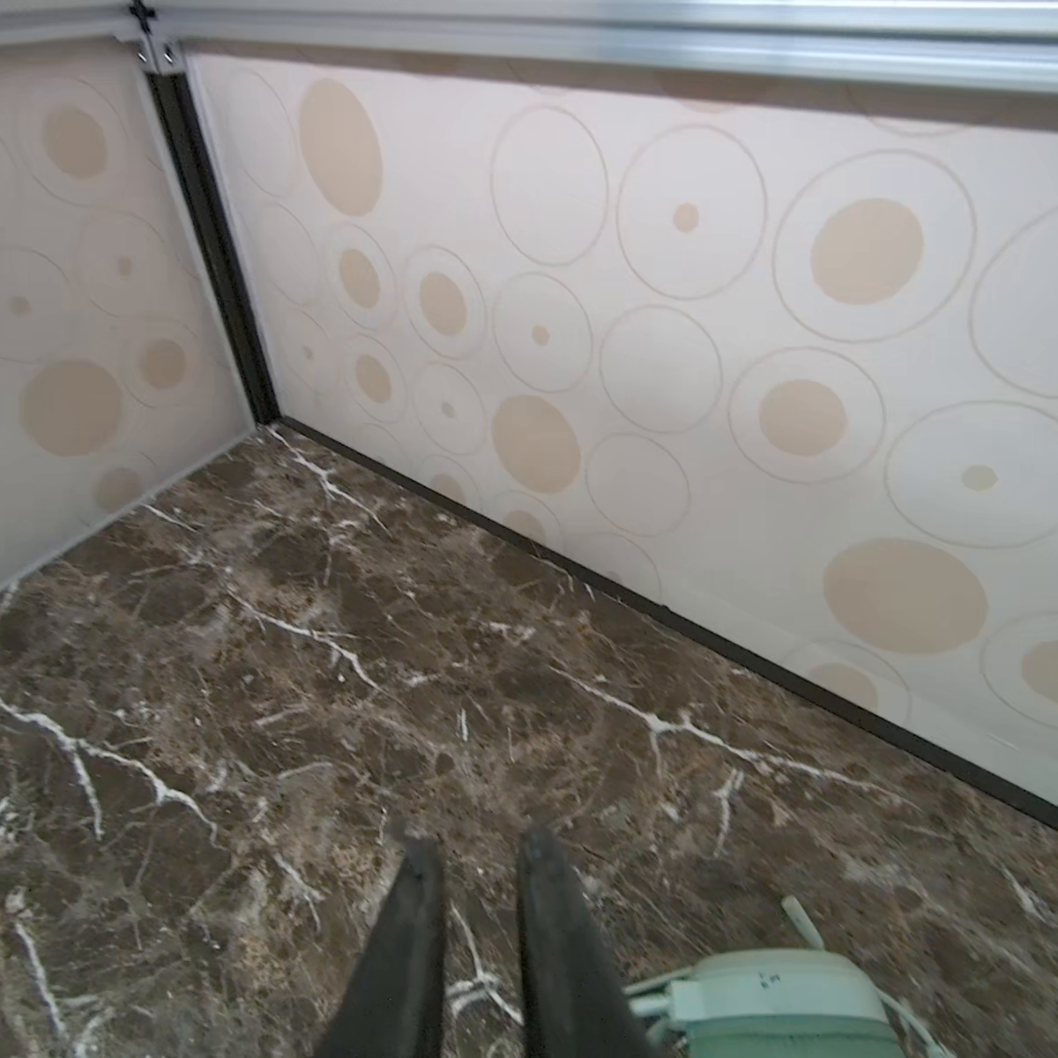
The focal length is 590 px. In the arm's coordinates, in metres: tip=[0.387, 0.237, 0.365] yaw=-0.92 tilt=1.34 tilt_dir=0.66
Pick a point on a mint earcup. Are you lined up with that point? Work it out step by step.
Mint earcup: at (781, 1004)
Going straight down, the gripper lands: below the image
Offset right in the image: about 0.140 m
Offset up in the image: about 0.037 m
Image right, in the arm's axes = (cos(yaw), sin(yaw)) = (cos(-0.92), sin(-0.92)) = (0.606, -0.796)
Image up, in the arm's axes = (-sin(yaw), cos(yaw)) = (0.796, 0.606)
Move = offset right * image right + offset up * image up = 0.140 * (0.606, -0.796) + 0.037 * (0.796, 0.606) = (0.114, -0.089) m
New position = tip + move = (0.387, 0.237) + (0.114, -0.089) = (0.501, 0.148) m
Distance to move = sqrt(0.114^2 + (-0.089)^2) = 0.145 m
Lined up (within 0.02 m)? 0.145 >= 0.02, so no
